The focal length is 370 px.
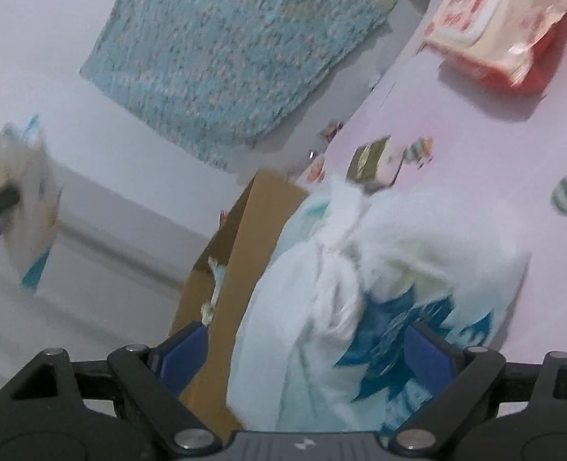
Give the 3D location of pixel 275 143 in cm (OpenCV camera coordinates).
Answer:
(-4.4, -46.6, 197.7)

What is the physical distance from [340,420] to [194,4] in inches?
73.71

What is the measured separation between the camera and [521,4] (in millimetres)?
226

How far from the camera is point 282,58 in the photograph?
5.593 feet

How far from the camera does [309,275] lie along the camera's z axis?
22.7 cm

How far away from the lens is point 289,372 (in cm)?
21.1

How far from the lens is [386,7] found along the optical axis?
1.511 m

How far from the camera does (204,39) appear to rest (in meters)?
1.653

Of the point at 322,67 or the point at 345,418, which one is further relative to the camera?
the point at 322,67

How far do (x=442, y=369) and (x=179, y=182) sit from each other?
7.034 ft

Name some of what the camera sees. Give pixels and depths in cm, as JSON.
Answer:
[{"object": "white-and-blue bag", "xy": [349, 296], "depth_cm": 20.5}]

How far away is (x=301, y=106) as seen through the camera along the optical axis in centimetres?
185.0

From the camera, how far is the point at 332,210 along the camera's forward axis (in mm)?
263

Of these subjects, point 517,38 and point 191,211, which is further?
point 191,211

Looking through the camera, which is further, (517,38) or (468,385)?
(517,38)

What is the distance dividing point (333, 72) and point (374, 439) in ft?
6.187

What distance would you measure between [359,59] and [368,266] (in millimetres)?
1749

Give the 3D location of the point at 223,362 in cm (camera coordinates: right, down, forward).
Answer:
(-5.7, 12.1, 33.1)
